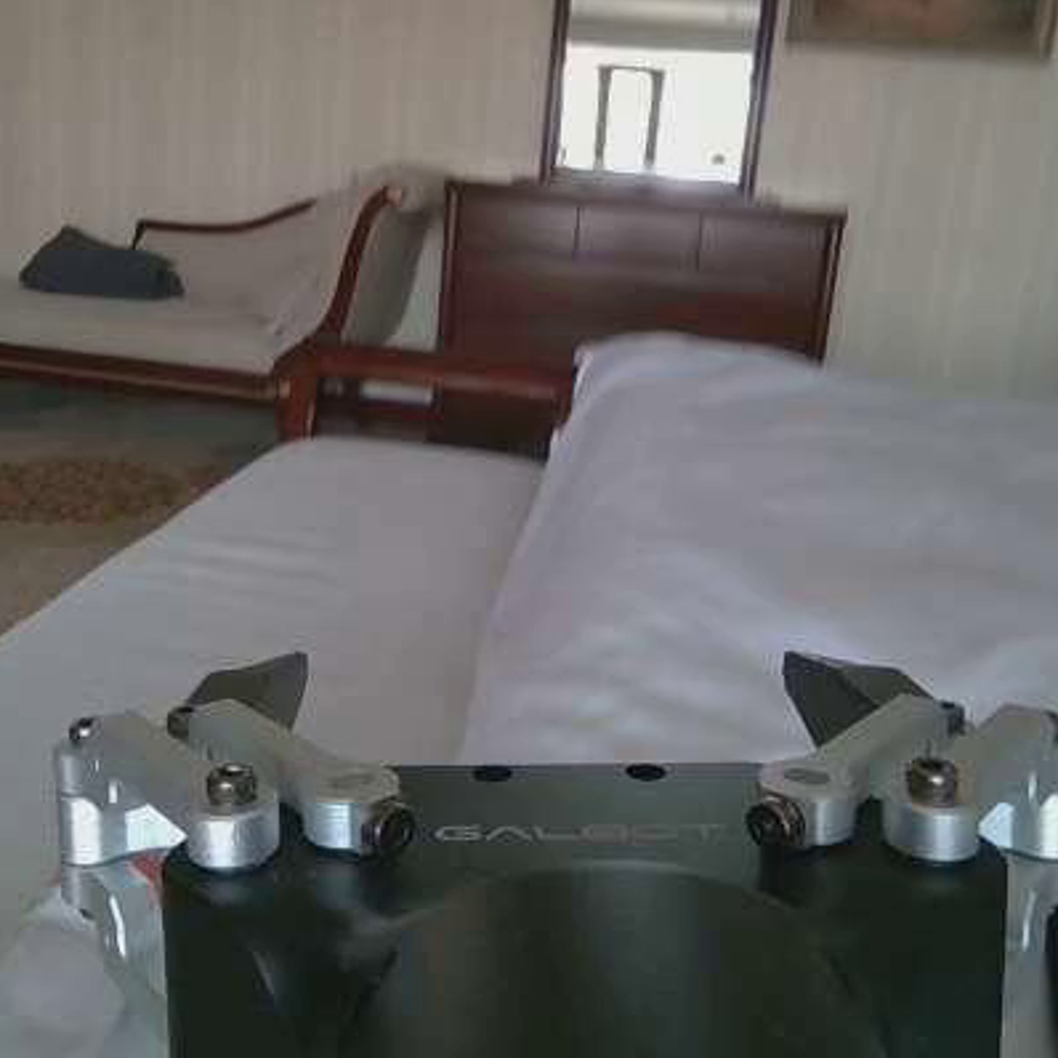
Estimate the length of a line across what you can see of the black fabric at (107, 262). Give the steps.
Real span: about 44.8 cm
Endpoints: (31, 257), (172, 268)
Span in the image = sqrt((172 - 31)^2 + (268 - 257)^2) = 141 px
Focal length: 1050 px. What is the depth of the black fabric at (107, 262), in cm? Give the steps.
Depth = focal length * real span / span in the image = 1050 * 44.8 / 141 = 333.6 cm
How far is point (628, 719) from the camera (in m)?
0.48
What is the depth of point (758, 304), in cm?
304.9
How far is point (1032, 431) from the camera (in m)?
1.22
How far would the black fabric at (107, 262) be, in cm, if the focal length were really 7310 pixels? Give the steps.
Depth = focal length * real span / span in the image = 7310 * 44.8 / 141 = 2322.6 cm
